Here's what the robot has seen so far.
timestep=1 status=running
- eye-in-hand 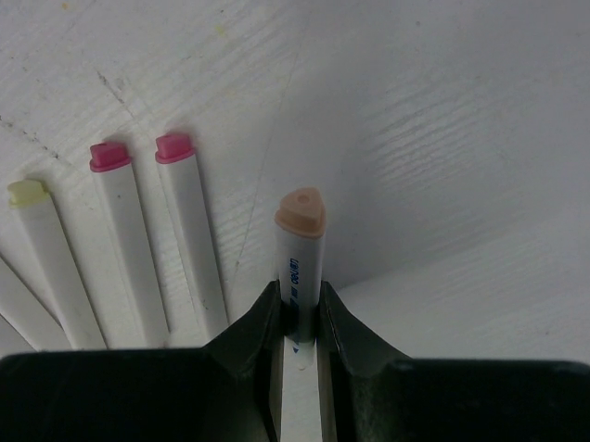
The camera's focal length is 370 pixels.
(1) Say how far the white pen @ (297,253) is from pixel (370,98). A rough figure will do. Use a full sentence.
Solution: A straight line from the white pen @ (297,253) to pixel (370,98) would be 58 millimetres long.
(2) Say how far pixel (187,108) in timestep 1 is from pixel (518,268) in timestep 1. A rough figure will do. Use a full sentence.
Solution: The real-world distance between pixel (187,108) in timestep 1 and pixel (518,268) in timestep 1 is approximately 139 millimetres.
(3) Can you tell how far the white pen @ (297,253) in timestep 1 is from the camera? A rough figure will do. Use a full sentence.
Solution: Looking through the camera, the white pen @ (297,253) in timestep 1 is about 131 millimetres away.
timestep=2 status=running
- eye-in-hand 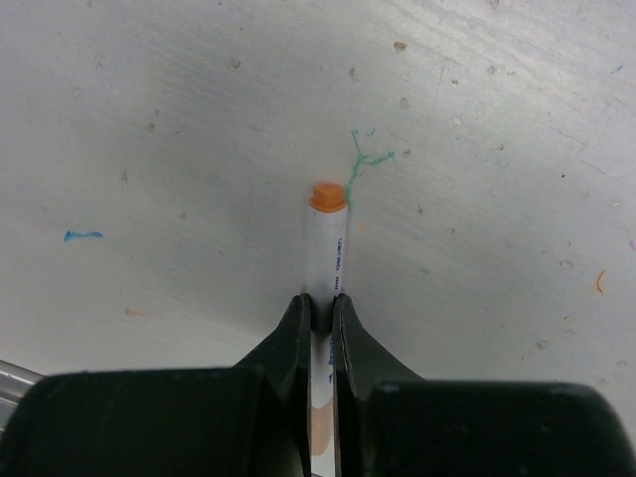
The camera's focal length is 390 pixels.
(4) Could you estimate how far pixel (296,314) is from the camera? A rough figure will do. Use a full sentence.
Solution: The scene depth at pixel (296,314) is 123 millimetres.
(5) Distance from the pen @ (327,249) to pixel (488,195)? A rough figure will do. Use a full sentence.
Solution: The real-world distance between pixel (488,195) and the pen @ (327,249) is approximately 57 millimetres.
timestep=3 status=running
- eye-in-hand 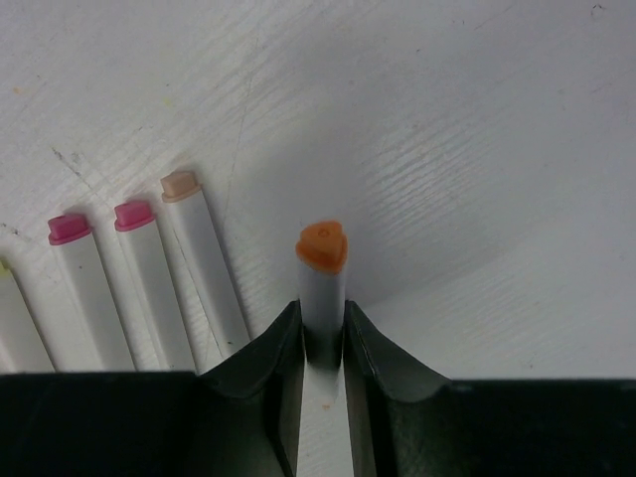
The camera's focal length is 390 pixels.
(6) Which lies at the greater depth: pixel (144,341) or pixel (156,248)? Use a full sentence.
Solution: Between pixel (144,341) and pixel (156,248), the more distant from the lens is pixel (144,341).
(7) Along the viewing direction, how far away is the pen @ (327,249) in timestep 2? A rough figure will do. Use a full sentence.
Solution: The camera is separated from the pen @ (327,249) in timestep 2 by 137 millimetres.
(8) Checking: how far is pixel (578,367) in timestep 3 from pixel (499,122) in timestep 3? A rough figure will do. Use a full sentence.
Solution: The segment joining pixel (578,367) in timestep 3 and pixel (499,122) in timestep 3 has a length of 119 millimetres.
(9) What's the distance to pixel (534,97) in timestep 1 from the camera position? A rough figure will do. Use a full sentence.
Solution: Pixel (534,97) in timestep 1 sits 112 millimetres from the camera.
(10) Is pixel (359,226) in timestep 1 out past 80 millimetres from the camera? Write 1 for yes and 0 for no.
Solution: 1
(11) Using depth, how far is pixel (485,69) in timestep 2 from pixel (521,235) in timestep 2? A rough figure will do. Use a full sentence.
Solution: Going straight from pixel (485,69) in timestep 2 to pixel (521,235) in timestep 2 covers 57 millimetres.
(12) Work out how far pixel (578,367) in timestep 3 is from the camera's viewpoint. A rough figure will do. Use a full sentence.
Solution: Pixel (578,367) in timestep 3 appears at a camera distance of 172 millimetres.
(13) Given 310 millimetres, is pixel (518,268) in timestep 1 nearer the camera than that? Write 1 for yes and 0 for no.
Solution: 1
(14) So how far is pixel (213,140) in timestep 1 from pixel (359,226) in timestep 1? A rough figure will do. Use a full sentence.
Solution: Going straight from pixel (213,140) in timestep 1 to pixel (359,226) in timestep 1 covers 62 millimetres.
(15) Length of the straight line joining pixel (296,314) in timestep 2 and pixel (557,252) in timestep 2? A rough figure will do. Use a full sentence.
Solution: Taking depth into account, pixel (296,314) in timestep 2 and pixel (557,252) in timestep 2 are 94 millimetres apart.
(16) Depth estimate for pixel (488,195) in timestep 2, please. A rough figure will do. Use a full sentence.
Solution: The distance from the camera to pixel (488,195) in timestep 2 comes out to 130 millimetres.
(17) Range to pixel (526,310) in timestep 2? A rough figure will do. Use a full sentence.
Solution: The distance from the camera to pixel (526,310) in timestep 2 is 147 millimetres.
